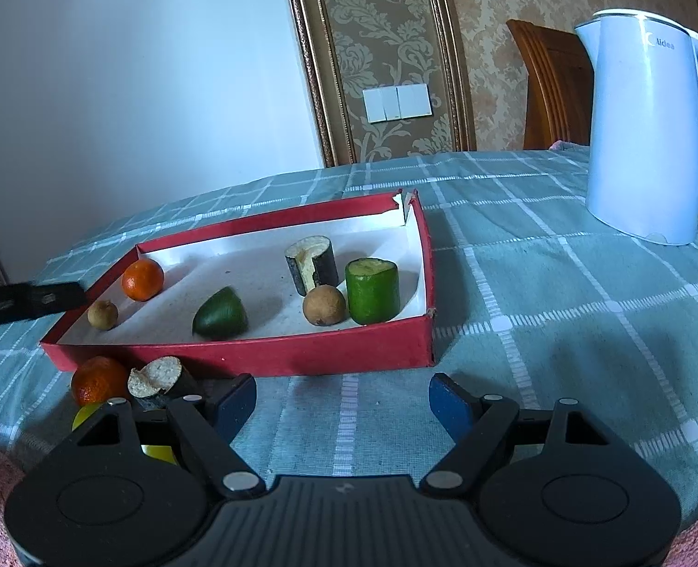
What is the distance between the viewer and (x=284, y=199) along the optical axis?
19.40 inches

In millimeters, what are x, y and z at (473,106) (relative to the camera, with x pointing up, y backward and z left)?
(530, -887, -370)

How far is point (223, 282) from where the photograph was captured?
0.985 ft

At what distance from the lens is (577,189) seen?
14.71 inches

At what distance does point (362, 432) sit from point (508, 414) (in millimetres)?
90

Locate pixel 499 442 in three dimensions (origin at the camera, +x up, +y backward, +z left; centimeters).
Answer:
(-3.6, -6.7, -3.4)

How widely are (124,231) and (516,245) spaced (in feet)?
2.281

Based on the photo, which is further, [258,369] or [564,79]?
[564,79]

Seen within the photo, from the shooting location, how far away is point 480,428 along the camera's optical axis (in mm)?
73

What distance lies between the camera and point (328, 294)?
215 millimetres

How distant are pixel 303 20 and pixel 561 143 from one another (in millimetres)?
759

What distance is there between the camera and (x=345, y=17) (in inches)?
26.36

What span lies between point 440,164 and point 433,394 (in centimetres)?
49.3

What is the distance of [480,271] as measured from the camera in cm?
25.0

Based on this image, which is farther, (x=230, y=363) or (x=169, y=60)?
(x=169, y=60)

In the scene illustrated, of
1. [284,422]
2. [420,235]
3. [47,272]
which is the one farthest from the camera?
[47,272]

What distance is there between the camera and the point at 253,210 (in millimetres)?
485
